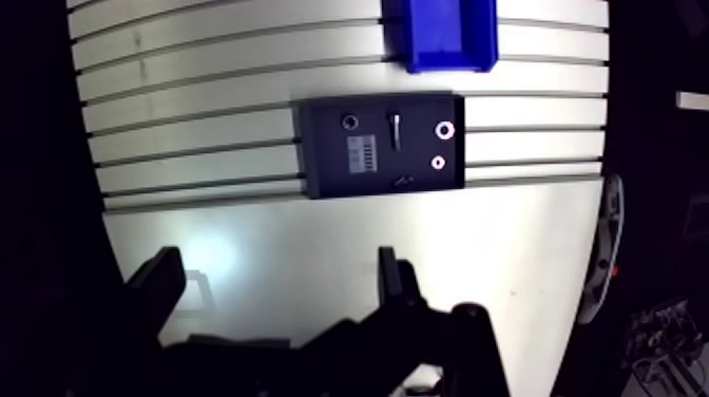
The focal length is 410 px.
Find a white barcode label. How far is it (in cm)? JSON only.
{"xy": [360, 144], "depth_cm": 52.9}
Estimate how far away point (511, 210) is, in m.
0.562
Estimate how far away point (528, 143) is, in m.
0.535
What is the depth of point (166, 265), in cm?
15.2
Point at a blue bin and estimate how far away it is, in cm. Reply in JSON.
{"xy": [448, 25], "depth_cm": 47.3}
